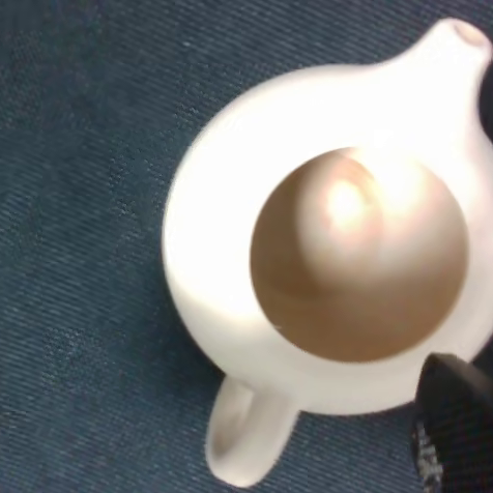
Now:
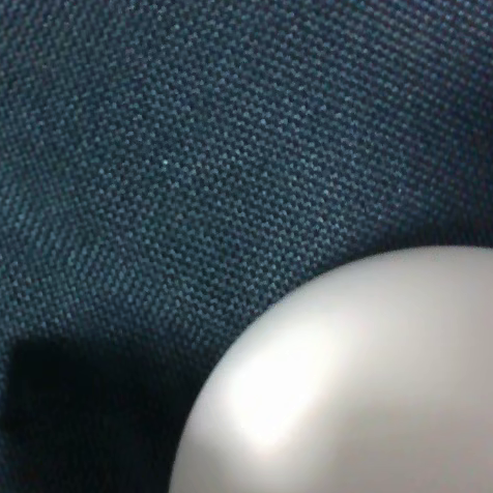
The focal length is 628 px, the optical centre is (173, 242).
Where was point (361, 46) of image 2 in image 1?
out of view
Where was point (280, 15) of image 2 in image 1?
out of view
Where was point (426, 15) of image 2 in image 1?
out of view
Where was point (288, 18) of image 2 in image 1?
out of view
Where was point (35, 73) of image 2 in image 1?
out of view
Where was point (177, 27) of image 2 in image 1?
out of view
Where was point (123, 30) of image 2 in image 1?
out of view
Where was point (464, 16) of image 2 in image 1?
out of view
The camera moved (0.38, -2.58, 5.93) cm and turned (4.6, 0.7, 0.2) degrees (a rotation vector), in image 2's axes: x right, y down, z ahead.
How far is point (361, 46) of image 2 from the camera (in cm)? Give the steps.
Same point in image 1: out of view, so can't triangulate
Depth ≈ 12.2 cm
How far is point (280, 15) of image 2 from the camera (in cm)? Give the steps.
Same point in image 1: out of view, so can't triangulate
Depth ≈ 12.3 cm
